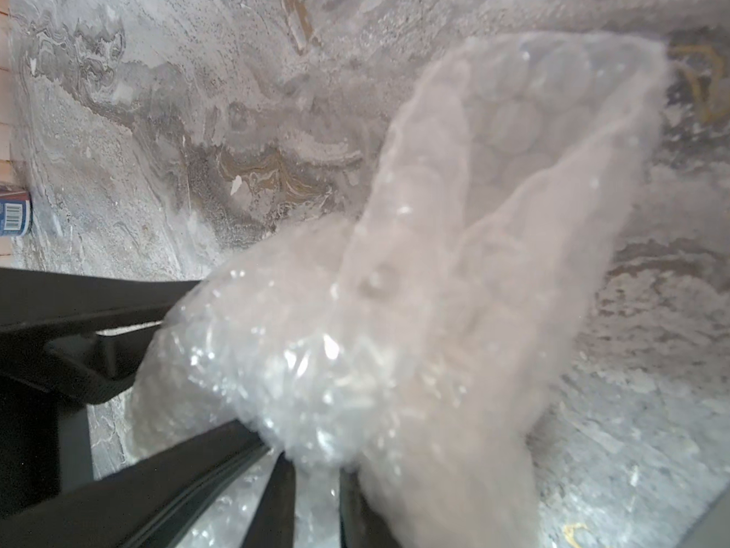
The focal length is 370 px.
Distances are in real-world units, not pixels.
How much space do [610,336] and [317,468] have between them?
0.336 ft

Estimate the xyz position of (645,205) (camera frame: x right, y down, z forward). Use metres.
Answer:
(0.084, -0.020, 0.122)

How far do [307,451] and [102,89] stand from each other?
1.159 ft

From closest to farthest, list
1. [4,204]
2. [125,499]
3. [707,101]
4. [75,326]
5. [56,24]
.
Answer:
[125,499], [75,326], [707,101], [56,24], [4,204]

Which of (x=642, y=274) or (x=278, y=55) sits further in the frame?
(x=278, y=55)

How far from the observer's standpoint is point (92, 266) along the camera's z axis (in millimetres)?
333

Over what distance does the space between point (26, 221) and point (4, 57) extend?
0.220 meters

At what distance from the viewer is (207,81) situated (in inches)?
8.65

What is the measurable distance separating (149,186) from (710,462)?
1.062 feet

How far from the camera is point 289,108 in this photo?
7.40 inches

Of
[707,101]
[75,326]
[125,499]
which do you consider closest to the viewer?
[125,499]

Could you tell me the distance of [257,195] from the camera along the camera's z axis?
20.6 cm

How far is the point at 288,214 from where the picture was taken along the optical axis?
19.5 cm

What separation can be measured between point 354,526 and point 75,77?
0.431 metres

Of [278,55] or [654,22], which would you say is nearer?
[654,22]

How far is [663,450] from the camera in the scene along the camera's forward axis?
0.126 metres

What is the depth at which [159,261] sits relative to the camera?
0.267 meters

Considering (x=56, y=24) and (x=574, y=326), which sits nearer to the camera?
(x=574, y=326)

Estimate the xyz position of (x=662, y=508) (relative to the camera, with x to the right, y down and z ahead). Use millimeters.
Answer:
(91, 67, 128)

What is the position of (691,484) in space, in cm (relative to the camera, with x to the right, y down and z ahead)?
(9.6, 5.8, 12.4)

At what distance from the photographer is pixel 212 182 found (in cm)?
22.6

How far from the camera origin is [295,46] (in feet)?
0.598

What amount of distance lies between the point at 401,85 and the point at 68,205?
38.2 cm
